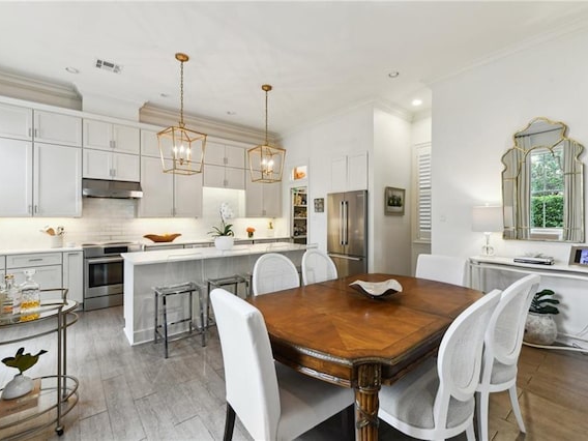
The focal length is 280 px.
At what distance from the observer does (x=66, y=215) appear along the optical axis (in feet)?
13.8

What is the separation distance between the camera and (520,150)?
3024 millimetres

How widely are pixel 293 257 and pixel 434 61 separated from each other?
3.07m

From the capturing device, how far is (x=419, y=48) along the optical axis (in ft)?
10.2

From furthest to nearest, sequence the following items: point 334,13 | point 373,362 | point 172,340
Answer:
point 172,340 > point 334,13 > point 373,362

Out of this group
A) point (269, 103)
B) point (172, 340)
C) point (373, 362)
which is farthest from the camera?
point (269, 103)

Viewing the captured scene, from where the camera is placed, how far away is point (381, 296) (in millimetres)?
1924

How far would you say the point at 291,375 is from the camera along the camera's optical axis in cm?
151

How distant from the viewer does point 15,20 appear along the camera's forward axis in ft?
9.30

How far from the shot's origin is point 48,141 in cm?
408

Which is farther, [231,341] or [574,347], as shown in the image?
[574,347]

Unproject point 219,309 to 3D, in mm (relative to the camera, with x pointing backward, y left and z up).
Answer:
(-1288, 327, -396)

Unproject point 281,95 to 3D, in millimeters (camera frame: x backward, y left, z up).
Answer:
(-4382, 188, 1914)

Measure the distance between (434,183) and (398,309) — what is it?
104 inches

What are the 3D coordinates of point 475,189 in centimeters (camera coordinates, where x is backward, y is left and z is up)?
(-339, -224, 38)

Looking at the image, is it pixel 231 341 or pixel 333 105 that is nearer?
pixel 231 341

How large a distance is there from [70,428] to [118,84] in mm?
4036

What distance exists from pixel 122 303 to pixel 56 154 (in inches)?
91.3

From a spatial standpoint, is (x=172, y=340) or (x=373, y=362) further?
(x=172, y=340)

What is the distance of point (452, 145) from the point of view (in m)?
3.61

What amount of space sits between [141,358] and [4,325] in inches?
53.6

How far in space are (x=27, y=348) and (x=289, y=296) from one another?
2916mm

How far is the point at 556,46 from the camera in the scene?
2786mm
